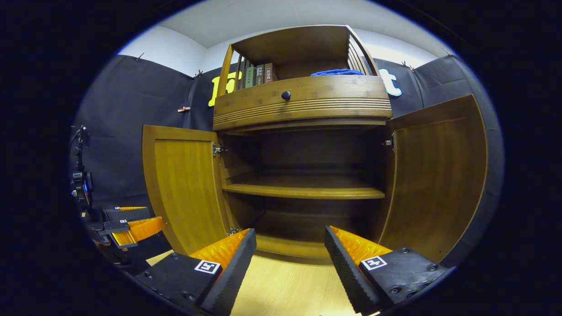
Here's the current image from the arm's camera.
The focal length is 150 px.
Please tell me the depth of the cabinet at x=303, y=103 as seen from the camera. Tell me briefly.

I'd estimate 373 mm.

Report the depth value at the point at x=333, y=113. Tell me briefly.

Depth: 348 mm.

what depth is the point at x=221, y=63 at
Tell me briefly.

940 mm.

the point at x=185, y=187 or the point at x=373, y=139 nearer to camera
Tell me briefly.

I'd say the point at x=185, y=187.

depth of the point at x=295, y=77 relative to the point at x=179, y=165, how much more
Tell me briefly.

About 415 mm.

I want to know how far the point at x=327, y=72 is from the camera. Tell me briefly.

Somewhere near 430 mm.

